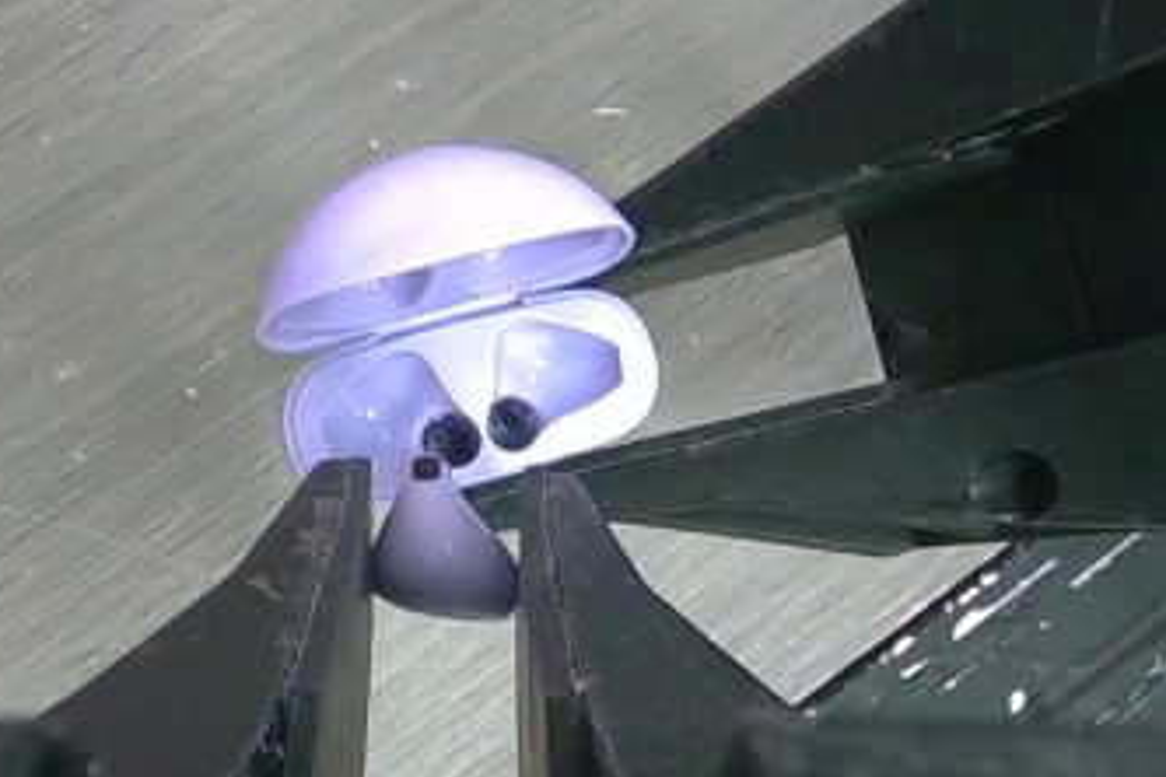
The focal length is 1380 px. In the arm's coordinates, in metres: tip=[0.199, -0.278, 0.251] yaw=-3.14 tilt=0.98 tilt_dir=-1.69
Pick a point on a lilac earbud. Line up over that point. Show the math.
Lilac earbud: pixel (446, 554)
Going straight down, the gripper lands at: (432, 493)
Offset right in the picture ≈ 0.001 m
Offset up in the picture ≈ -0.007 m
Picture right, in the arm's axes = (cos(yaw), sin(yaw)) = (cos(-3.14), sin(-3.14)) = (-1.000, -0.002)
Picture up, in the arm's axes = (-sin(yaw), cos(yaw)) = (0.002, -1.000)
Move = offset right × picture right + offset up × picture up = 0.001 × (-1.000, -0.002) + (-0.007) × (0.002, -1.000) = (-0.001, 0.007) m
Goal = tip + move = (0.199, -0.278) + (-0.001, 0.007) = (0.198, -0.271) m
Length of the move = √((-0.001)² + 0.007²) = 0.007 m
Lined up before moving (within 0.02 m)? 0.007 < 0.02, so yes
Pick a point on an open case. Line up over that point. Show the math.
Open case: pixel (460, 351)
Going straight down, the gripper lands at: (432, 493)
Offset right in the picture ≈ 0.007 m
Offset up in the picture ≈ 0.017 m
Picture right, in the arm's axes = (cos(yaw), sin(yaw)) = (cos(-3.14), sin(-3.14)) = (-1.000, -0.002)
Picture up, in the arm's axes = (-sin(yaw), cos(yaw)) = (0.002, -1.000)
Move = offset right × picture right + offset up × picture up = 0.007 × (-1.000, -0.002) + 0.017 × (0.002, -1.000) = (-0.007, -0.017) m
Goal = tip + move = (0.199, -0.278) + (-0.007, -0.017) = (0.192, -0.295) m
Length of the move = √((-0.007)² + (-0.017)²) = 0.018 m
Lined up before moving (within 0.02 m)? 0.018 < 0.02, so yes
